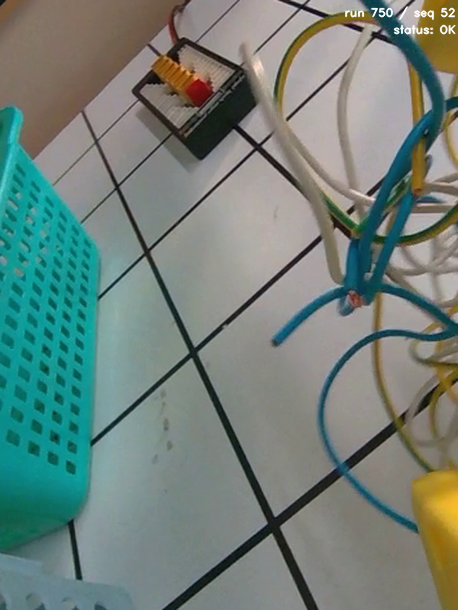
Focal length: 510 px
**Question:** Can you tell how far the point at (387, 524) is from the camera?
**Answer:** 0.17 m

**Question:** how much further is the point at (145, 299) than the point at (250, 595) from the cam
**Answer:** 0.13 m

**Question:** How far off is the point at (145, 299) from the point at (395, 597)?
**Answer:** 0.21 m

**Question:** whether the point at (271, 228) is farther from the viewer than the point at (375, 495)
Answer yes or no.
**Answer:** yes

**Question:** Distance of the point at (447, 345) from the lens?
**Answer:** 0.19 m

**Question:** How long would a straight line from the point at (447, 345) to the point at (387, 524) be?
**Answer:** 0.07 m

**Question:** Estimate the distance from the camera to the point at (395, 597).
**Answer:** 0.16 m

